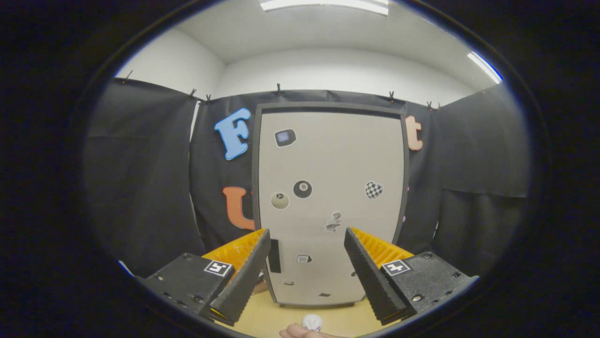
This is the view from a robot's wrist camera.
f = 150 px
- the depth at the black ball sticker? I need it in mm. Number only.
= 315
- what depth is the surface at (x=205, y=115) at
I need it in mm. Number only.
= 859
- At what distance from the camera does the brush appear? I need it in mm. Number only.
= No brush in this image.
